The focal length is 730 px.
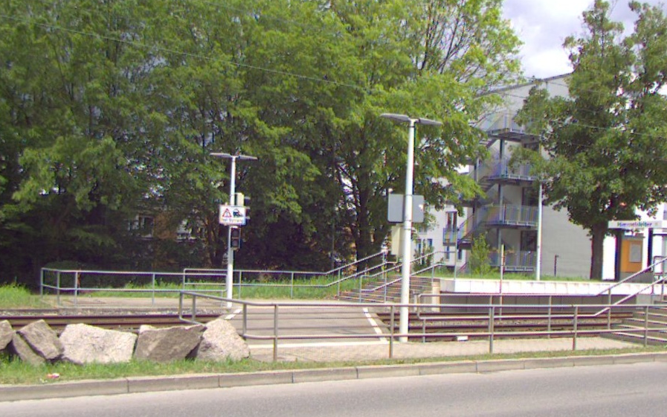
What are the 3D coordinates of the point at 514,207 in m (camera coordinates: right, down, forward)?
(12.89, -0.01, 54.71)

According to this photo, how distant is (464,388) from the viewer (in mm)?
8949

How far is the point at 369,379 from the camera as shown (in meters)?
9.20

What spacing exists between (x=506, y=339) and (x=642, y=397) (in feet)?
18.0

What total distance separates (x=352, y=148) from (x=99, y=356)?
109ft

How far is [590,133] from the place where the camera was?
36193mm

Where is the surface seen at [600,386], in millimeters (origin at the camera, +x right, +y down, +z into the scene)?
(3373, 2191, 9616)

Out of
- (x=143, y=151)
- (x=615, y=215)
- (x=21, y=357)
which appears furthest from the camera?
(x=143, y=151)

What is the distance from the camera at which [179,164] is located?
30.0 m

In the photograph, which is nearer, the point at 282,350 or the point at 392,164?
the point at 282,350

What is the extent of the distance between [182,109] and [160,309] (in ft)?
71.0

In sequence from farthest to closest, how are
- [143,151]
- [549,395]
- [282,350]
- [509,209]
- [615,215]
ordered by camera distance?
[509,209], [143,151], [615,215], [282,350], [549,395]

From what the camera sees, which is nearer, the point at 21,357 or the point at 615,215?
the point at 21,357

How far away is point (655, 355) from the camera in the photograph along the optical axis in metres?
13.2

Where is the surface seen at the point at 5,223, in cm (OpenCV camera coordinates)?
(-1465, 61, 3140)

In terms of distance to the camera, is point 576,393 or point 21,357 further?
point 576,393

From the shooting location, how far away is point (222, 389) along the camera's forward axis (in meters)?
8.01

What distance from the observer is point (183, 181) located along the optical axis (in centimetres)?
3128

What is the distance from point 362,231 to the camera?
132 ft

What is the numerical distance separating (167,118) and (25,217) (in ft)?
24.2

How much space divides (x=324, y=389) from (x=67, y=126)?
2690cm

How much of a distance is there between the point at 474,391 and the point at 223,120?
93.7ft

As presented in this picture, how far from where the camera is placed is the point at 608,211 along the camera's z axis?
37.9 meters
